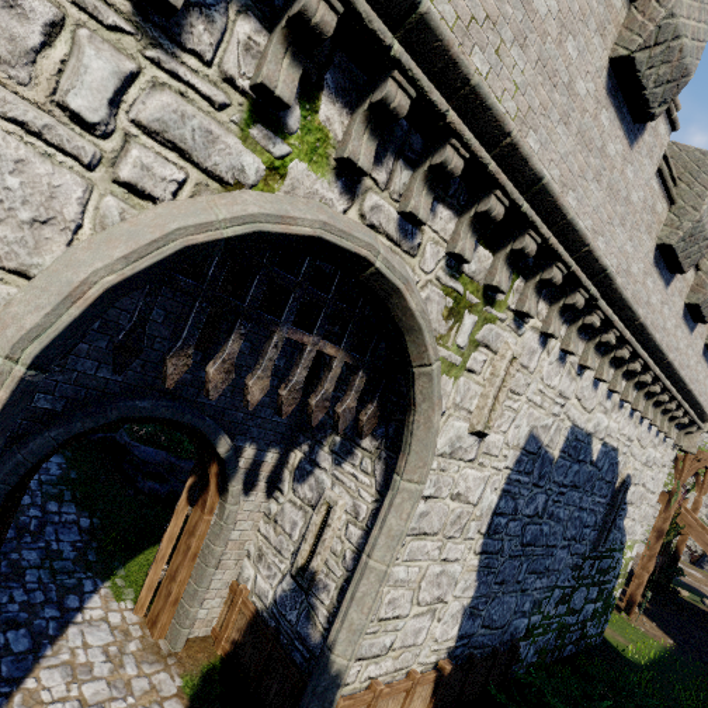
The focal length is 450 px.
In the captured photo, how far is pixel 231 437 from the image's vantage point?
7229 millimetres

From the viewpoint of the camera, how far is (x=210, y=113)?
11.1ft

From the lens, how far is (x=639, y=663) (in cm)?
1583

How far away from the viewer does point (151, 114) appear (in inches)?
122

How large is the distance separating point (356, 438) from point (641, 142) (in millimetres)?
6403

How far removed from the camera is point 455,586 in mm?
8152

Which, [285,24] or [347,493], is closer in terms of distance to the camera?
[285,24]

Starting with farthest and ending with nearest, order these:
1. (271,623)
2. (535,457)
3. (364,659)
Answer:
(535,457) → (271,623) → (364,659)

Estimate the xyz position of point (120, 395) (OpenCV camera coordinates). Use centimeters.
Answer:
(-317, 56, 587)

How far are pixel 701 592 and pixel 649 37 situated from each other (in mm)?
38344

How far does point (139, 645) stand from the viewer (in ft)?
23.1

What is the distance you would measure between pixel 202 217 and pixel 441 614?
25.3 ft

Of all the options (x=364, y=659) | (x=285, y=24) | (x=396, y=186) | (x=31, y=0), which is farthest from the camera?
(x=364, y=659)

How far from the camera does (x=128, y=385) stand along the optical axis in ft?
19.4

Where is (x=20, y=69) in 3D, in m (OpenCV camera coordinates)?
(-2.04, -1.74, 2.57)

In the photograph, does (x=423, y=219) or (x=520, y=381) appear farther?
(x=520, y=381)

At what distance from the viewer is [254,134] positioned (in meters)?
3.65

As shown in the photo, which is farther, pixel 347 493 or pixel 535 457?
pixel 535 457

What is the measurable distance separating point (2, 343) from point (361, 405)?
500cm

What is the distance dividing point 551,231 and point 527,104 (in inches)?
73.2

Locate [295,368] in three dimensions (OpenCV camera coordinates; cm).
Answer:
(-72, 17, 539)

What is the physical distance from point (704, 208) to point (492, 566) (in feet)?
25.0

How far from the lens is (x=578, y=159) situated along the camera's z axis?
615 cm
